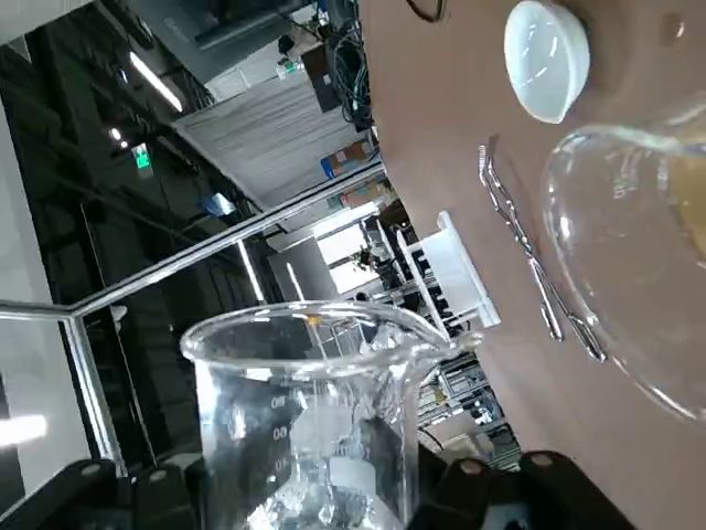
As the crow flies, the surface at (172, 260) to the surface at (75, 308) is 14 in.
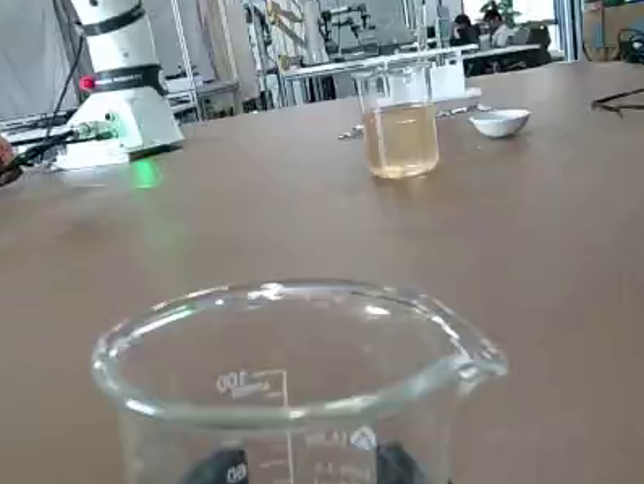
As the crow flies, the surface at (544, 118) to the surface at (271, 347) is 29 in.
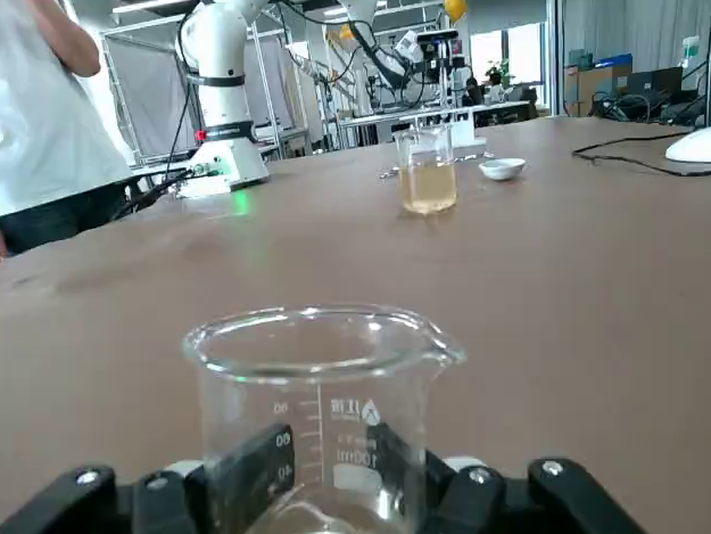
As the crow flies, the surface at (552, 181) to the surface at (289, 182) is 24 in.
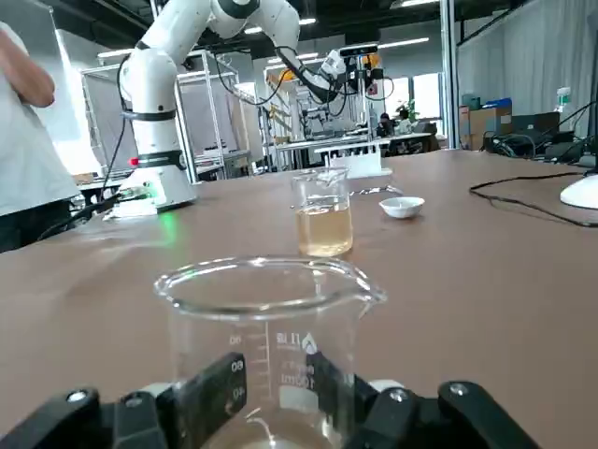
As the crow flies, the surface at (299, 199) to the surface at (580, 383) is 12 in.
